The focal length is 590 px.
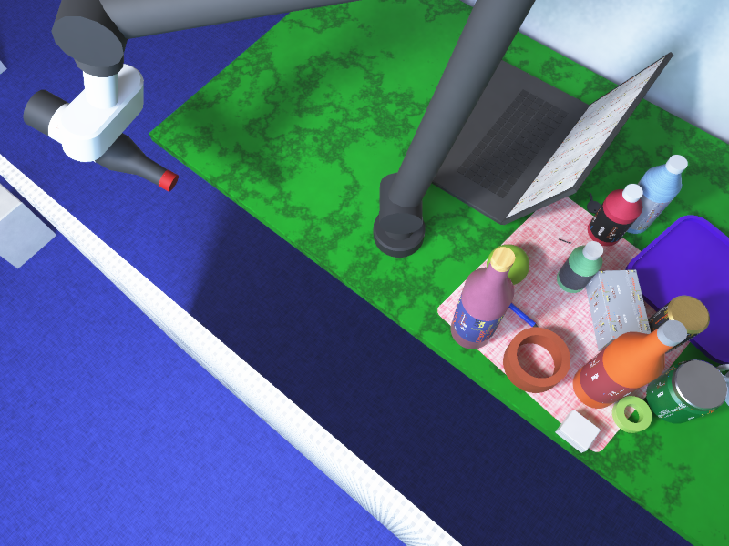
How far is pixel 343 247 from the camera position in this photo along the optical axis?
1.140 metres

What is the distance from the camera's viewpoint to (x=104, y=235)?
2.161 metres

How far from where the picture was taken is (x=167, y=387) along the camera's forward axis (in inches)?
75.63

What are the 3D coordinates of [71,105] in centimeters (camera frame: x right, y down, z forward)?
(-39.5, -22.6, 78.8)

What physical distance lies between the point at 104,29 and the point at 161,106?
1.886 meters

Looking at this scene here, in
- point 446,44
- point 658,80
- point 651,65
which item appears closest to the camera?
point 651,65

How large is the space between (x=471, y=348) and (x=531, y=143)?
0.467 metres

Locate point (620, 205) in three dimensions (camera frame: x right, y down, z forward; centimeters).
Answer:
(44.9, -11.9, 102.8)

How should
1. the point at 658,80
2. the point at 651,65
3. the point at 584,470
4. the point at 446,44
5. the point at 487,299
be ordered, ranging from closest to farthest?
1. the point at 487,299
2. the point at 651,65
3. the point at 658,80
4. the point at 446,44
5. the point at 584,470

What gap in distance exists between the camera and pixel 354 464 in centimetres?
74.0

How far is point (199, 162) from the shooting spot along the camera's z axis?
4.036 ft

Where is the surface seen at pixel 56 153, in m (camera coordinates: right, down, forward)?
(-1.222, -0.475, 2.319)

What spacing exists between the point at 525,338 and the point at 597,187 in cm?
39.0

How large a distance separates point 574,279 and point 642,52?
1.811 ft

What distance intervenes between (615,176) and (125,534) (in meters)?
1.658

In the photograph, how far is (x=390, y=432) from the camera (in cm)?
184.6

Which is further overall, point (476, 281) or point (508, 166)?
point (508, 166)

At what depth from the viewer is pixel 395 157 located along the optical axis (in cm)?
122.4

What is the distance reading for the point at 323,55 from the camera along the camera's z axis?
134.5 cm

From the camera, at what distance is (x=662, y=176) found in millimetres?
1001

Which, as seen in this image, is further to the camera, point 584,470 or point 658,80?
point 584,470

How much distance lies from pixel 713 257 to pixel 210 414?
147.3cm

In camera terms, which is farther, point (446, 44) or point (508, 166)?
point (446, 44)
